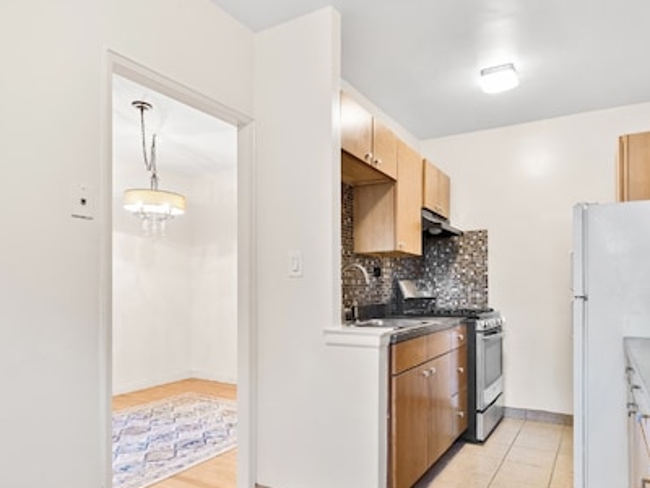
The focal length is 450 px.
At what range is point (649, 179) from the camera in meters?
2.67

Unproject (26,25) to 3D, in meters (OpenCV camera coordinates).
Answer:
(-0.97, -0.70, 1.60)

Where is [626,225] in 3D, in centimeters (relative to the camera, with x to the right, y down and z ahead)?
(149, -9, 220)

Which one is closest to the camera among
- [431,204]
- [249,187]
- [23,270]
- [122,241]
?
[23,270]

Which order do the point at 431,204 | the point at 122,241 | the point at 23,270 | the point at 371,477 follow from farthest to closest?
the point at 122,241, the point at 431,204, the point at 371,477, the point at 23,270

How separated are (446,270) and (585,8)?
2.26 m

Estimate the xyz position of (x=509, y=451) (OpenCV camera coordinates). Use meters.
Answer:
(1.25, 1.41, 2.91)

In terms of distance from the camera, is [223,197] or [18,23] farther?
[223,197]

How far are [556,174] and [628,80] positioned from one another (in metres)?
0.84

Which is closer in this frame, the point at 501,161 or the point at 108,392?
the point at 108,392

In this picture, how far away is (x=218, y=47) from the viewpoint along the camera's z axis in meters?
2.37

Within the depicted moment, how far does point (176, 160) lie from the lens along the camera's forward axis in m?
5.04

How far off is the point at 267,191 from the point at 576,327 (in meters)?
1.76

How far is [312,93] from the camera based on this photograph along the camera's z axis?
7.79ft

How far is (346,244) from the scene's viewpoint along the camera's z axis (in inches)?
123

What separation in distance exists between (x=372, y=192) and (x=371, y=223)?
0.70 feet

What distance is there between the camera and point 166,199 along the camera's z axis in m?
3.98

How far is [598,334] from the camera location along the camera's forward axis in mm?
2173

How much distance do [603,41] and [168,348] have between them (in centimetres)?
493

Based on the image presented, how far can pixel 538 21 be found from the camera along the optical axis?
2.49 m

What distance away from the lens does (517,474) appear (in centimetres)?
255

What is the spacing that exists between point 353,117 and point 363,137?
0.13 meters

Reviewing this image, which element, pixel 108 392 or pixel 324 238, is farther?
pixel 324 238
